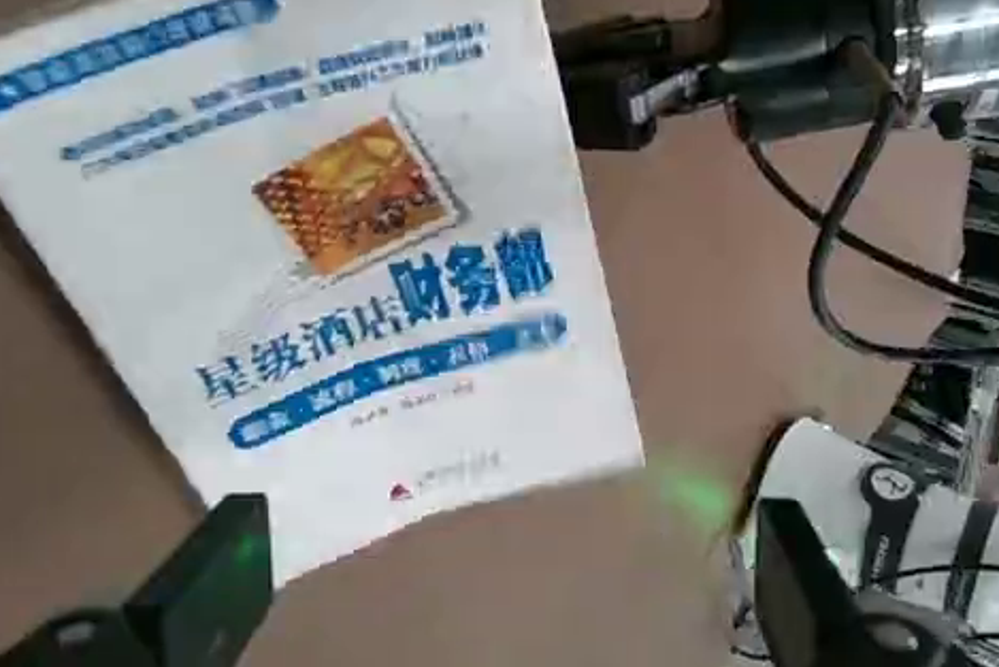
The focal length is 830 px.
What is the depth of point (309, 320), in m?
0.28
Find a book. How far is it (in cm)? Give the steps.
Position in the image: (282, 158)
Endpoints: (79, 317), (574, 154)
Span in pixels = sqrt((574 - 79)^2 + (317 - 154)^2) = 521 px
True span ≈ 16.3 cm
Distance from the camera = focal length * true span / span in pixels = 830 * 16.3 / 521 = 26.0 cm
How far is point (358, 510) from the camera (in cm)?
32.1
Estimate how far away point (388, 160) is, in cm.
26.1
